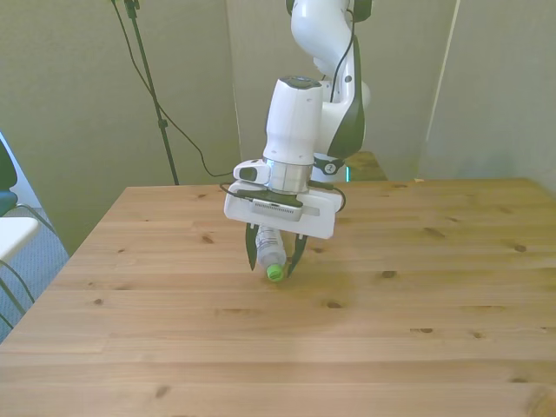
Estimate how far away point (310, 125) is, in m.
0.529
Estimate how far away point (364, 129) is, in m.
0.607
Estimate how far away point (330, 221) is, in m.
0.583
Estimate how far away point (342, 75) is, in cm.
64.7
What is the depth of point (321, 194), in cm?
58.3
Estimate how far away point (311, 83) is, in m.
0.524
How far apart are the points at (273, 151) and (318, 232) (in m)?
0.160
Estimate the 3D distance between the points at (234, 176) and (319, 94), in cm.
19.1
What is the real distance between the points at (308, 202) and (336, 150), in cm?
11.4
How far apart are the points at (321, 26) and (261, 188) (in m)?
0.333
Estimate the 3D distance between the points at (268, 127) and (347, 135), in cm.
14.3
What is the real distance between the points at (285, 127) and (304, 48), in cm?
27.3
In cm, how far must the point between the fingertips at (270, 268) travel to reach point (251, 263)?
3.9
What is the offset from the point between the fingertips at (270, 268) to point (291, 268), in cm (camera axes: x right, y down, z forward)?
3.9, -0.6, -2.3
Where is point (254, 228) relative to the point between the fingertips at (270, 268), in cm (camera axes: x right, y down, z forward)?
-2.9, -8.0, -3.2
